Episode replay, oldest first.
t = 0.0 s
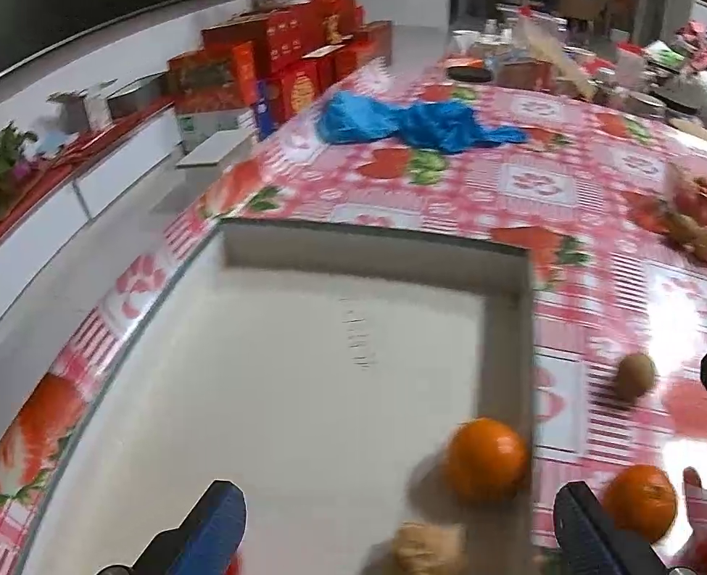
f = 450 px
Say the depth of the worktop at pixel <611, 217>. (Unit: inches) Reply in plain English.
Along the camera's viewing axis, the worktop at pixel <611, 217> is 13.8 in out.
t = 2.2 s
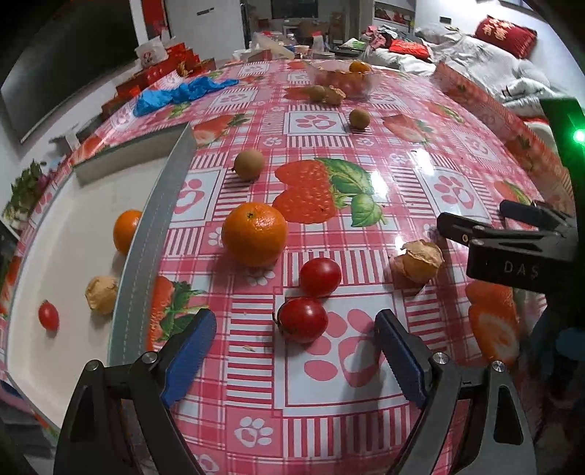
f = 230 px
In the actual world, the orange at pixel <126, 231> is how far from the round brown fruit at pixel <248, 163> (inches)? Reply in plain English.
Taking depth into account, the orange at pixel <126, 231> and the round brown fruit at pixel <248, 163> are 4.2 in apart.
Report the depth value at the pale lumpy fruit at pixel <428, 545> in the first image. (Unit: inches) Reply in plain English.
The estimated depth of the pale lumpy fruit at pixel <428, 545> in the first image from the camera is 5.6 in.
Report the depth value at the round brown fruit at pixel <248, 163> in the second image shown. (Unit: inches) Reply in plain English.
Measured from the camera, the round brown fruit at pixel <248, 163> in the second image shown is 6.6 in away.
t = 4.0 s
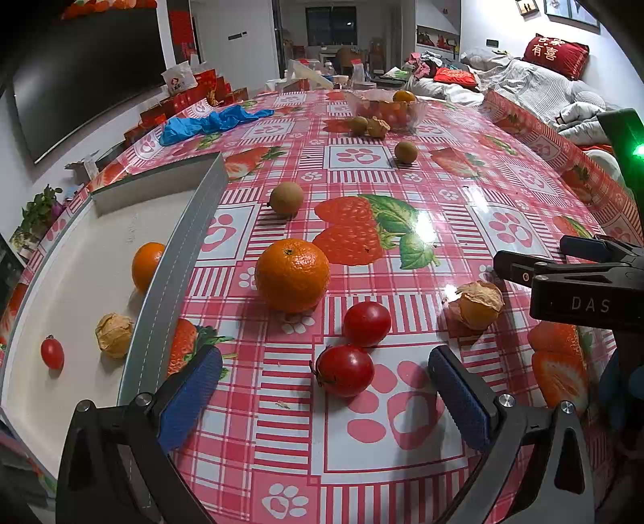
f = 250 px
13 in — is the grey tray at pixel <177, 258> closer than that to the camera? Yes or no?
Yes.
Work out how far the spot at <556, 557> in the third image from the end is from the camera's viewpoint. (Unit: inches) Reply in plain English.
The range from the camera to the spot at <556, 557> in the third image from the end is 6.1 in.
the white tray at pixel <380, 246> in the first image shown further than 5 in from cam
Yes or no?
Yes.
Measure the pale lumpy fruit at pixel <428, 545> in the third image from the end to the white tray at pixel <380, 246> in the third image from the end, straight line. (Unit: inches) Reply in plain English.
The distance from the pale lumpy fruit at pixel <428, 545> in the third image from the end to the white tray at pixel <380, 246> in the third image from the end is 7.4 in.
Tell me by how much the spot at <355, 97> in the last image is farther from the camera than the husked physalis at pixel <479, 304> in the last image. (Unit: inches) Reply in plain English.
The difference in camera distance, the spot at <355, 97> in the last image minus the husked physalis at pixel <479, 304> in the last image, is 6.9 in.
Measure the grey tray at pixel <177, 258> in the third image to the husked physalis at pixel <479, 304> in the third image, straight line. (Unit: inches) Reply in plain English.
distance from the grey tray at pixel <177, 258> in the third image to the husked physalis at pixel <479, 304> in the third image is roughly 6.8 in
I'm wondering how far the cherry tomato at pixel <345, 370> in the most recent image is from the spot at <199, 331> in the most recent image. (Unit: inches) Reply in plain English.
From the spot at <199, 331> in the most recent image to the cherry tomato at pixel <345, 370> in the most recent image it is 3.5 in.
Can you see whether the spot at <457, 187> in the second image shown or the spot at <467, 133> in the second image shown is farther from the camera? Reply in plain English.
Out of the spot at <457, 187> in the second image shown and the spot at <467, 133> in the second image shown, the one further from the camera is the spot at <467, 133> in the second image shown.
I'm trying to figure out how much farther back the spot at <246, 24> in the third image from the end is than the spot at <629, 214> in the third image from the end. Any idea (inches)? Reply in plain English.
The range offset of the spot at <246, 24> in the third image from the end beyond the spot at <629, 214> in the third image from the end is 53.2 in.
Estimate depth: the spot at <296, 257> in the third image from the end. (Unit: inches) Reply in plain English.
The photo places the spot at <296, 257> in the third image from the end at a depth of 12.0 in.
